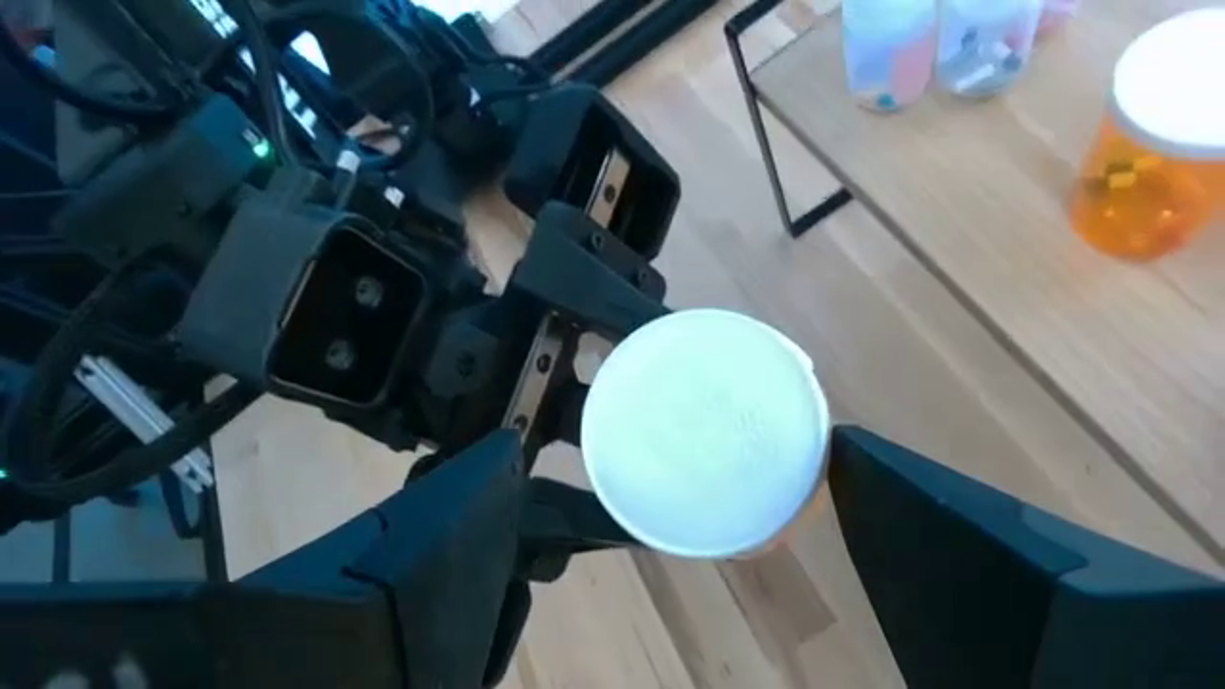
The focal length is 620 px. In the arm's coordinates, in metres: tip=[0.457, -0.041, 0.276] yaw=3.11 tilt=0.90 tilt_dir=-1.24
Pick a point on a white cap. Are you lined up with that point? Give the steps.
White cap: at (703, 431)
Going straight down, the gripper lands at: (685, 454)
Gap right in the image: about 0.004 m
Gap up in the image: about 0.003 m
Image right, in the arm's axes = (cos(yaw), sin(yaw)) = (cos(3.11), sin(3.11)) = (-1.000, 0.032)
Image up, in the arm's axes = (-sin(yaw), cos(yaw)) = (-0.032, -1.000)
Move = gap right * image right + gap up * image up = 0.004 * (-1.000, 0.032) + 0.003 * (-0.032, -1.000) = (-0.004, -0.003) m
New position = tip + move = (0.457, -0.041) + (-0.004, -0.003) = (0.453, -0.044) m
Distance to move = sqrt((-0.004)^2 + (-0.003)^2) = 0.005 m
Lined up (within 0.02 m)? 0.005 < 0.02, so yes
